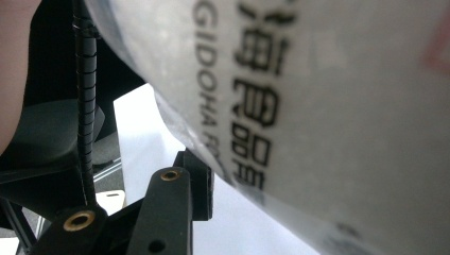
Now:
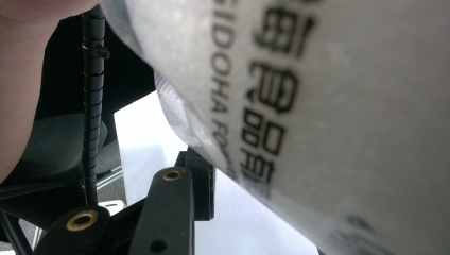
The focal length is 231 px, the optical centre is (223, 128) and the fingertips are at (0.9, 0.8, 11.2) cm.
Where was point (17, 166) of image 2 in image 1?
[8, 149]
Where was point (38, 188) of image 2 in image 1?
[32, 174]
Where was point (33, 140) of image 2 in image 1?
[26, 125]
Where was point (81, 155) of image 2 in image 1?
[76, 141]
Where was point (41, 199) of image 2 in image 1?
[37, 185]
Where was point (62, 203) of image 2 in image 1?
[59, 190]
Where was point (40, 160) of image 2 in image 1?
[34, 146]
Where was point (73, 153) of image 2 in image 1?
[68, 139]
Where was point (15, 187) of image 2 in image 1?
[8, 172]
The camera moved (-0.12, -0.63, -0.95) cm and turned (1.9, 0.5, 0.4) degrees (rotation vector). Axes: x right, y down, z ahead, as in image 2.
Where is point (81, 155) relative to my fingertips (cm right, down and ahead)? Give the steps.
Match in image 1: (76, 141)
Lens distortion: small
Without the rotation = (76, 141) rotated by (-1.9, -0.5, -0.4) degrees = (73, 150)
Shift in x = 73 - 81 = -8 px, too small to triangulate
Depth by eye ~ 20.6 cm
Right of the camera ~ -12.9 cm
Down from the camera ~ 2.5 cm
Offset = (right, down, depth) - fingertips = (-12.9, 2.5, 20.6) - (0.9, 0.8, 11.2) = (-13.8, 1.7, 9.4) cm
Is that point where the fingertips would close? no
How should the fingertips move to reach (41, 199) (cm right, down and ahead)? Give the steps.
Match in image 1: (37, 185)
Lens distortion: small
Without the rotation = (37, 185) rotated by (-1.9, -0.5, -0.4) degrees = (32, 195)
Shift in x = 32 - 41 = -9 px, too small to triangulate
Depth by eye ~ 25.1 cm
Right of the camera ~ -20.0 cm
Down from the camera ~ 7.8 cm
Offset = (right, down, depth) - fingertips = (-20.0, 7.8, 25.1) - (0.9, 0.8, 11.2) = (-20.9, 7.0, 13.9) cm
Is that point where the fingertips would close? no
